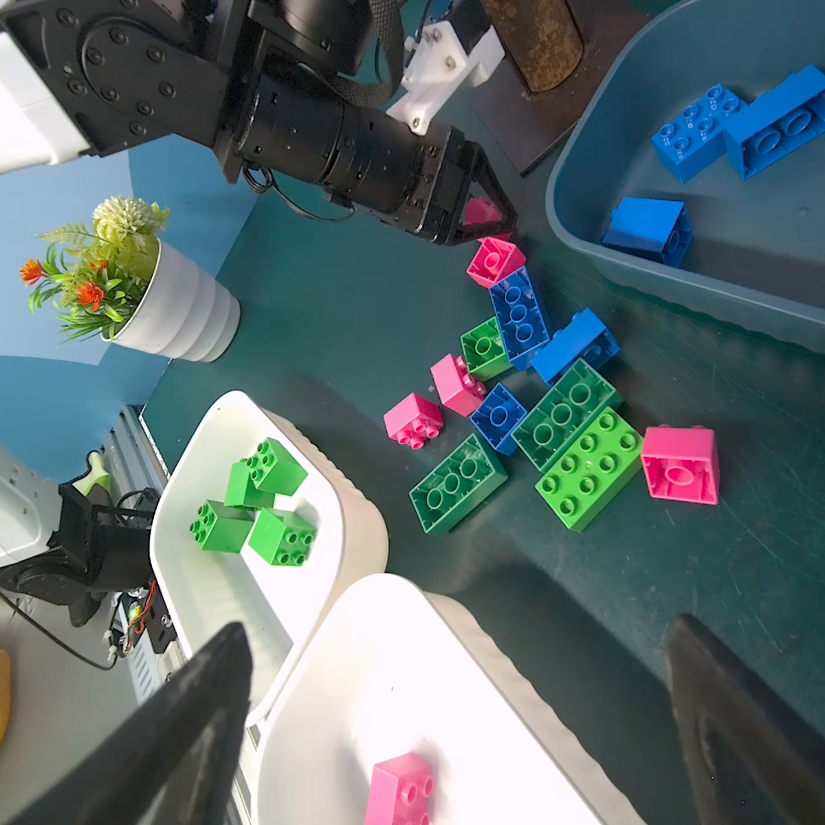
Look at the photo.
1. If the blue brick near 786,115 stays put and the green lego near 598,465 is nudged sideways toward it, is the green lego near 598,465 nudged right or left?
right
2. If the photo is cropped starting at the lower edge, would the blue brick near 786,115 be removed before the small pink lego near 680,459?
no
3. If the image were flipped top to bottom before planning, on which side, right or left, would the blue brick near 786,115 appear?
right
